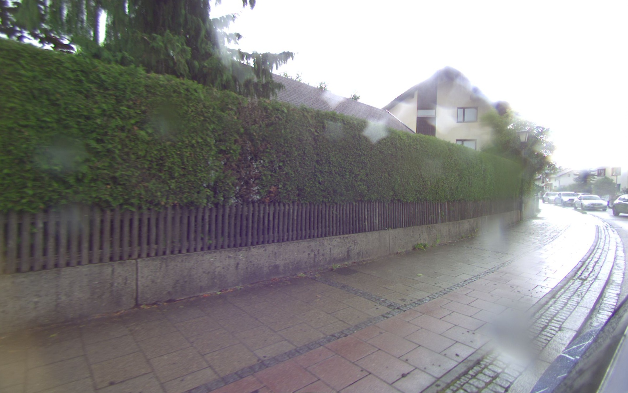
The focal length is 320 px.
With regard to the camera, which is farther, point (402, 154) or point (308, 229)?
point (402, 154)

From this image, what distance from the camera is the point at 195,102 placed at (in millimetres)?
3867

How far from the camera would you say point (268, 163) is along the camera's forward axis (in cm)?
464

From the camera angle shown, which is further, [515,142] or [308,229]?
[515,142]

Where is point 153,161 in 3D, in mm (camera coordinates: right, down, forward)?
(-1727, -333, 3594)

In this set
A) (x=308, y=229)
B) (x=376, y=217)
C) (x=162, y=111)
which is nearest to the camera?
(x=162, y=111)

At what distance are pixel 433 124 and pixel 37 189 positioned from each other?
32051 millimetres

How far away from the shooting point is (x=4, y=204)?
289 cm

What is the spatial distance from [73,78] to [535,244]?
995 cm

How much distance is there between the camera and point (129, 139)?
11.2 feet

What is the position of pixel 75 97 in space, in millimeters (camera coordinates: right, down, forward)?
(-2247, -881, 3110)

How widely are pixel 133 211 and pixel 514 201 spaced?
50.1ft

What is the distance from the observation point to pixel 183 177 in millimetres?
3794

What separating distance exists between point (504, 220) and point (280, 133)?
37.3ft

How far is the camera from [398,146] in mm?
6790

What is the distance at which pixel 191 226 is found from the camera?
4321 millimetres

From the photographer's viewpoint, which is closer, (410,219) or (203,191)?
(203,191)

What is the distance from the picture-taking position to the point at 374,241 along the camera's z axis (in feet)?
20.7

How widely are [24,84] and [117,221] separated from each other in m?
1.43

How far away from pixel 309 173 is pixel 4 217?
11.8ft

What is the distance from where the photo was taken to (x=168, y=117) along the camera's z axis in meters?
3.69

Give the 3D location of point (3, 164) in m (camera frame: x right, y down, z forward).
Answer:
(-2.64, -0.23, 2.80)

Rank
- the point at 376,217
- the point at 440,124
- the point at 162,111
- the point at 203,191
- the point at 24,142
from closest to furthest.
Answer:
the point at 24,142 < the point at 162,111 < the point at 203,191 < the point at 376,217 < the point at 440,124
